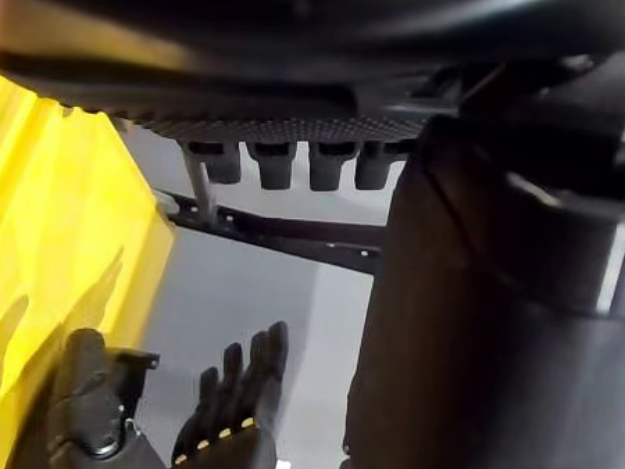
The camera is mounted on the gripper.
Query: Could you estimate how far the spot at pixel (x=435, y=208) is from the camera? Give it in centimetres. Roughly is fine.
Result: Roughly 6cm
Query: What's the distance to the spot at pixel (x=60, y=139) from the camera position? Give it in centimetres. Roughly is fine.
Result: Roughly 22cm
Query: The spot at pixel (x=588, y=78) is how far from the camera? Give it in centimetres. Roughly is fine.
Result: Roughly 5cm
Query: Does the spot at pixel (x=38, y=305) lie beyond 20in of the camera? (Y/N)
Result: N
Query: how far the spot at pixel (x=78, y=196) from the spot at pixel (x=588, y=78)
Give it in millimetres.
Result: Roughly 289mm
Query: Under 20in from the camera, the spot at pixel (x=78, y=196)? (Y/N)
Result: Y
